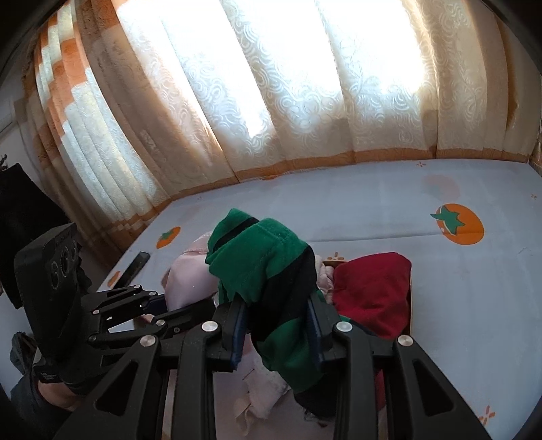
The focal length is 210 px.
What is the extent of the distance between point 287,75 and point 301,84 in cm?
3.2

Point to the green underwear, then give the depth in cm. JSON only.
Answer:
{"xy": [268, 257], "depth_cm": 9.5}

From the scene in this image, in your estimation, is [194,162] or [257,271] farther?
[194,162]

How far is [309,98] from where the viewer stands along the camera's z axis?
34.7 cm

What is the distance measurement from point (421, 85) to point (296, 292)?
432 millimetres

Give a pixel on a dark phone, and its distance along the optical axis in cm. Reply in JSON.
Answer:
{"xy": [134, 269], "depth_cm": 42.6}

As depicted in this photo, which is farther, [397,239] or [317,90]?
[317,90]

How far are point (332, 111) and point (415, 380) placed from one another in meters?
0.434

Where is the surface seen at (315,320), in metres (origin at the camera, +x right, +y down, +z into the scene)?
(0.018, 0.037, 0.081)

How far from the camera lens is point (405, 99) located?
0.278 m

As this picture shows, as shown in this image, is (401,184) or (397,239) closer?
(397,239)

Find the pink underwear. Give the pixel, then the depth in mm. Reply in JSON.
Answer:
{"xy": [186, 281], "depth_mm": 150}

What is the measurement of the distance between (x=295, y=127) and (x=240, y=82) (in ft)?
0.506

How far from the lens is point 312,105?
0.357 m

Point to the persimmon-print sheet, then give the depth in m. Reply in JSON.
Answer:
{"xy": [373, 203], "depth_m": 0.287}

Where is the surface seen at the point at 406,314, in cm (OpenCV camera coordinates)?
(10.6, 6.6, 13.1)

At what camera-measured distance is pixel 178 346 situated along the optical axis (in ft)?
0.218

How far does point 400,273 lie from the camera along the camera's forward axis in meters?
0.151

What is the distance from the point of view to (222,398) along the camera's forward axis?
0.156 metres

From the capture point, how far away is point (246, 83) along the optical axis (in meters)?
0.346

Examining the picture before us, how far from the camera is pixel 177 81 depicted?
1.199 ft
